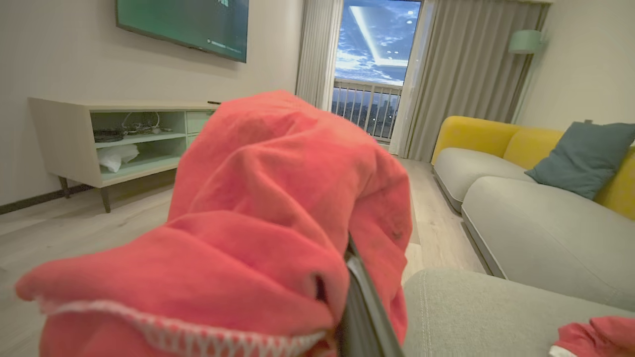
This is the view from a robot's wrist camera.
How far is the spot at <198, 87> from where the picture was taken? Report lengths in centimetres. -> approx. 192 centimetres
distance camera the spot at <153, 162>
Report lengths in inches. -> approx. 55 inches
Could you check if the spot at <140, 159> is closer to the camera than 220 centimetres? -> yes
